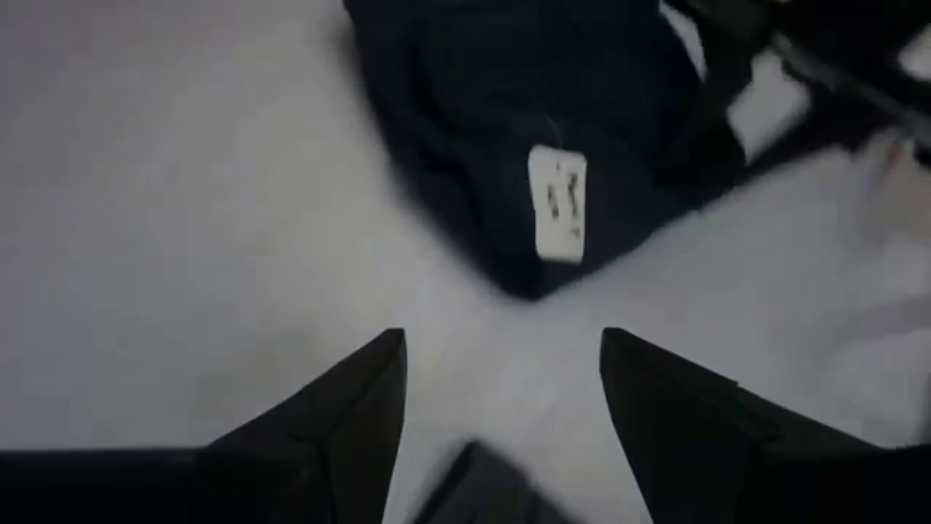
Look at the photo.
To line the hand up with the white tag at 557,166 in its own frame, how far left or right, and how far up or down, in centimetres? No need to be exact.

Right: 3 centimetres; up: 2 centimetres

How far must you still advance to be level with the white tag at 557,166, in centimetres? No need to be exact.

14 centimetres

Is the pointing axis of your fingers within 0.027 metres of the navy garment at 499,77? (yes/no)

No

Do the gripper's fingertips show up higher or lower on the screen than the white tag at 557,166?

Lower

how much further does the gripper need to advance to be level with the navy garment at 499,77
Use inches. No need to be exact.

6 inches

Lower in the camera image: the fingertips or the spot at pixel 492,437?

The spot at pixel 492,437

